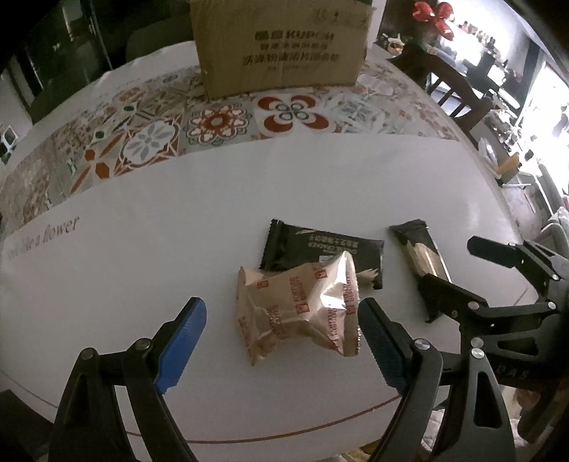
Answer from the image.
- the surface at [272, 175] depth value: 19cm.
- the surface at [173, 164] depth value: 19cm.
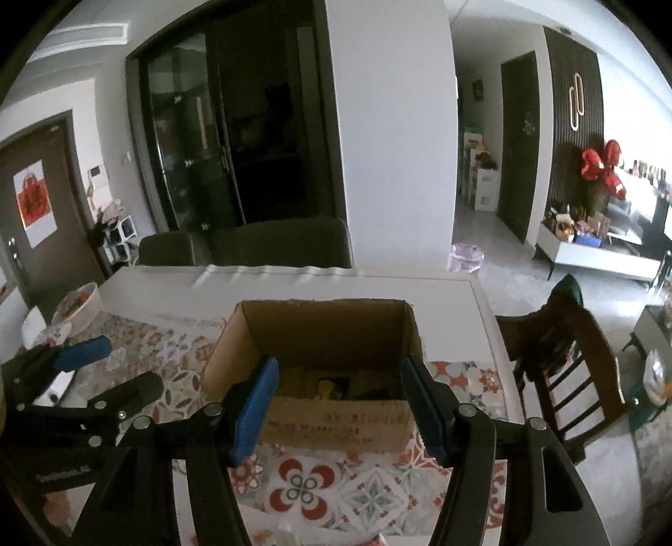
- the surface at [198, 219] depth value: 168cm.
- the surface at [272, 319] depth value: 35cm.
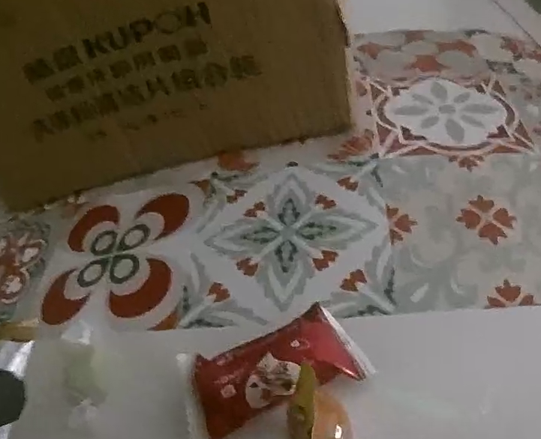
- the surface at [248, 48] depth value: 22cm.
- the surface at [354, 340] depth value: 16cm.
